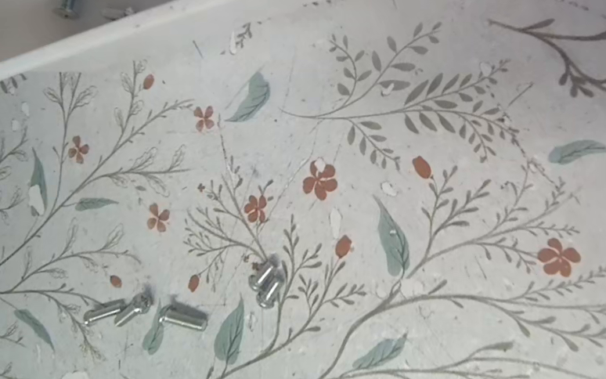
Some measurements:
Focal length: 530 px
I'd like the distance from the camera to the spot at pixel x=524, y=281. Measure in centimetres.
20.4 centimetres
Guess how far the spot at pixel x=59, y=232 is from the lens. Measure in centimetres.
32.5 centimetres
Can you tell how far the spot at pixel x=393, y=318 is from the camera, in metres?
0.233 metres
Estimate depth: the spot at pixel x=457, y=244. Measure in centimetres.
21.5 centimetres
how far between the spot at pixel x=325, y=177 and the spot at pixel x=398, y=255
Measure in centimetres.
4.6 centimetres
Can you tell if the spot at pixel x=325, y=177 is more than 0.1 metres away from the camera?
yes
